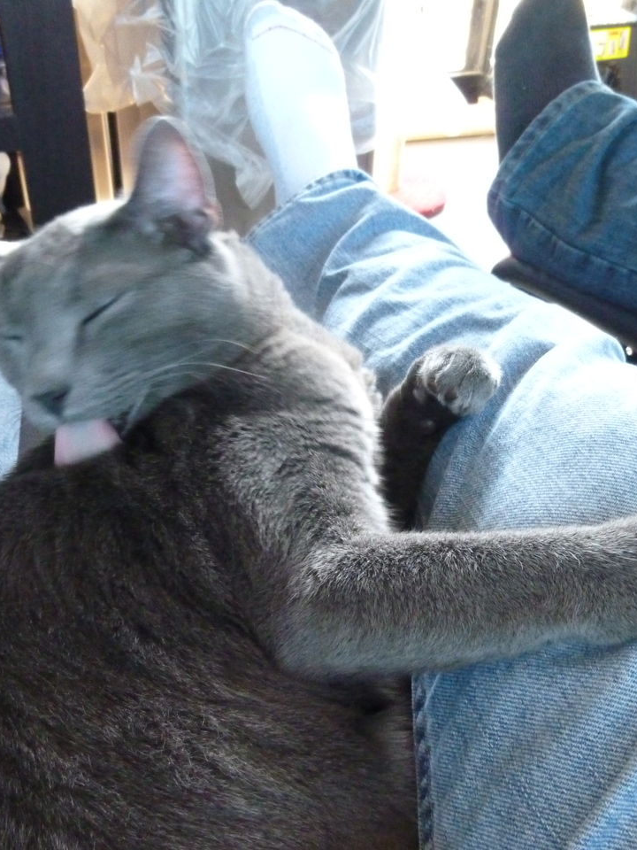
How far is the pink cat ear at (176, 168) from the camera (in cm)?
41.0
